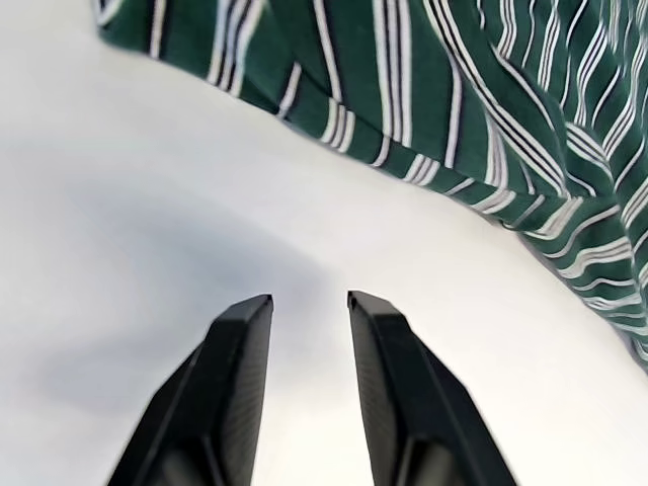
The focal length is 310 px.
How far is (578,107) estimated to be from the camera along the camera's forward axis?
18.4cm

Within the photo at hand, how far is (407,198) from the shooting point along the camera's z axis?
162mm

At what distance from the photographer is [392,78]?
0.126 m

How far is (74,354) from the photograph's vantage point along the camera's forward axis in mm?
107

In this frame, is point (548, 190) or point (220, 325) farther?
point (548, 190)

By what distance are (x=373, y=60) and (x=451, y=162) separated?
0.183 feet

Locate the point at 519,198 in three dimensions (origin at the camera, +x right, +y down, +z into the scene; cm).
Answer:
(10.4, -3.4, 16.1)

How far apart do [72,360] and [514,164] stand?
207 mm

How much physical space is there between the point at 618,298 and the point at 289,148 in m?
0.242

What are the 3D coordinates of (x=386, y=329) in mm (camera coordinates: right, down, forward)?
(15, 15, 72)

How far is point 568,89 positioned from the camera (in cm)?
17.9

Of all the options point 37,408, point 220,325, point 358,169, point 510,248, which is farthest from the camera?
point 510,248

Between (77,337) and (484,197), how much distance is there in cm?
18.7

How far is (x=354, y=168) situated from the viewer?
14.6 centimetres

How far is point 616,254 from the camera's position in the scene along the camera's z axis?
0.189 meters

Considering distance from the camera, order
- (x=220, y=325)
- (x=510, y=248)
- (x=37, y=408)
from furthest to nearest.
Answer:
(x=510, y=248), (x=37, y=408), (x=220, y=325)

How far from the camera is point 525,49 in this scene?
16.4 centimetres

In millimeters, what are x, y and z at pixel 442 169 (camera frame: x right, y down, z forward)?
(57, -44, 144)

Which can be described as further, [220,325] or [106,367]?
[106,367]

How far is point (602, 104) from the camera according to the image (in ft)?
0.634

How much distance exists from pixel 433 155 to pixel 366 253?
0.054 meters

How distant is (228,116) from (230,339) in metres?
0.091
